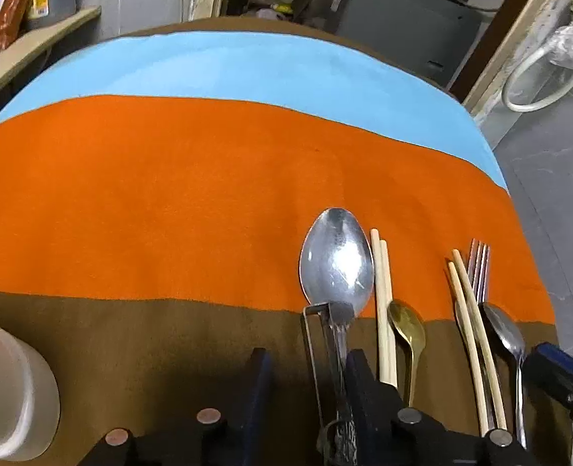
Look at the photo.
(1) How much distance separates the camera from the gold spoon at pixel (406, 331)? [centimeters] Number only.
Solution: 13.5
(2) Measure how far the striped cloth at pixel (162, 179) and the gold spoon at pixel (406, 331) are from each other. [centimeters] Number only.
Solution: 15.0
(3) distance from camera to the large steel spoon at pixel (337, 260)? [centimeters] Number only.
Solution: 14.2
(4) At what distance from the camera does the striped cloth at pixel (162, 179) appear? [centimeters] Number only.
Solution: 16.0
(5) When you look at this picture and think about how far things are from the camera, which would you say is nearer, the fork at pixel (479, 271) or the point at (491, 423)?
Solution: point at (491, 423)
(6) Which object has the greater depth, the point at (146, 226) or the point at (442, 216)?
Solution: point at (442, 216)
